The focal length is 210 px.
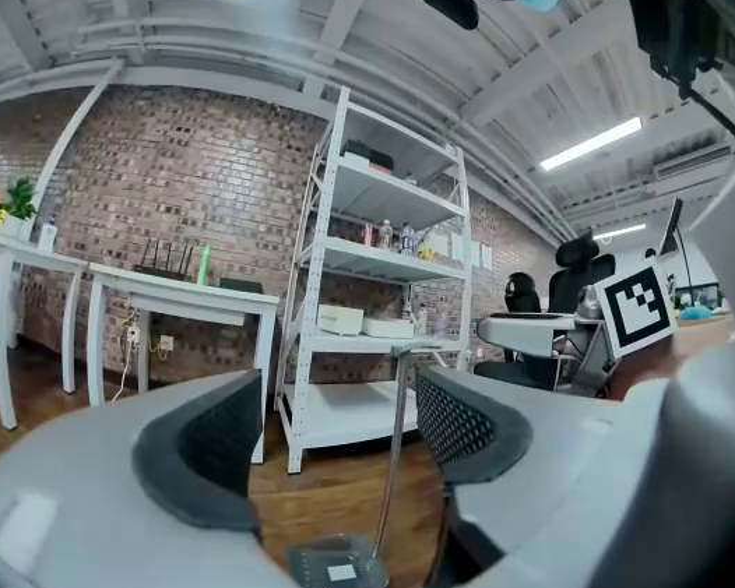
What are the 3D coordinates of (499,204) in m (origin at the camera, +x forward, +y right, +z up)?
(2.761, 2.018, 1.294)

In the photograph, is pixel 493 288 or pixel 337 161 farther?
pixel 493 288

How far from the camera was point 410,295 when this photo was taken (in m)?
1.796

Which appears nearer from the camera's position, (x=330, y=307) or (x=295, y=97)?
(x=330, y=307)

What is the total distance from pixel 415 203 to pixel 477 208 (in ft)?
5.789

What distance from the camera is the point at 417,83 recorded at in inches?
59.77

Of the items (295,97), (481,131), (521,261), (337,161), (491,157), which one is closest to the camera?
(337,161)

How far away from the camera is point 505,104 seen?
1.373 meters

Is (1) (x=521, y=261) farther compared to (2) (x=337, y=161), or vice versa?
(1) (x=521, y=261)

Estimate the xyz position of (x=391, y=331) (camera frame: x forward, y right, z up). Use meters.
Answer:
(1.098, 0.128, -0.197)

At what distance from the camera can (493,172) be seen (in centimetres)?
231.6

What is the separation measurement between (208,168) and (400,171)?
1459 millimetres

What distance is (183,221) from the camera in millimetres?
1013

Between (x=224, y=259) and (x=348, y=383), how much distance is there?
124.2 cm

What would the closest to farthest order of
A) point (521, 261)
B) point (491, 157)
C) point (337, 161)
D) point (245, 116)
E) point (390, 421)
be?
point (337, 161) → point (390, 421) → point (245, 116) → point (491, 157) → point (521, 261)

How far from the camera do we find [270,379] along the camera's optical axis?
4.241ft

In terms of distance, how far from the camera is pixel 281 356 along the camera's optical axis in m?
1.230

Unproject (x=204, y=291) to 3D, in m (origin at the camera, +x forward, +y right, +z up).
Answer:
(0.644, -0.592, -0.002)

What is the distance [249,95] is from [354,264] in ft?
5.657

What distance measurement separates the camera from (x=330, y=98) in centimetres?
152.1

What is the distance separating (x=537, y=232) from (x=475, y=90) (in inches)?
123.74

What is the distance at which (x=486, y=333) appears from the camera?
0.194m

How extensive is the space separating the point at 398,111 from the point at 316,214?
1364mm
